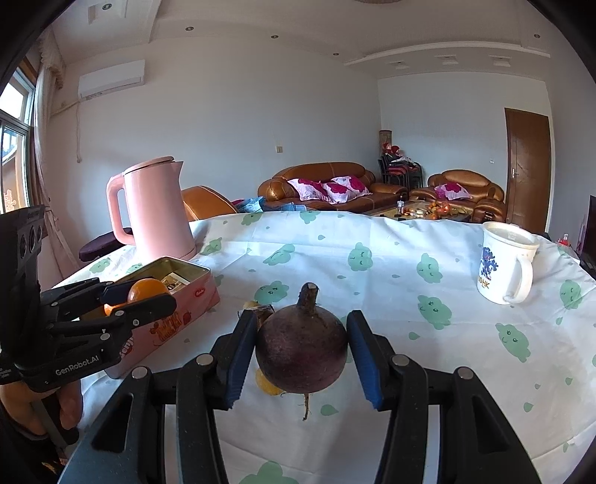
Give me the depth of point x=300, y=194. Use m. approx. 2.52 meters
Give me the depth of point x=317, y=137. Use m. approx. 3.17 meters
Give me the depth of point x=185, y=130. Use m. approx. 2.04 meters
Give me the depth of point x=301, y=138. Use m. approx. 3.01 meters
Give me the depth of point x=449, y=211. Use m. approx. 1.70 meters
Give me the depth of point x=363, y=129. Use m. approx. 3.71 meters
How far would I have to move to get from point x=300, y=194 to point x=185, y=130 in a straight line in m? approx. 1.54 meters
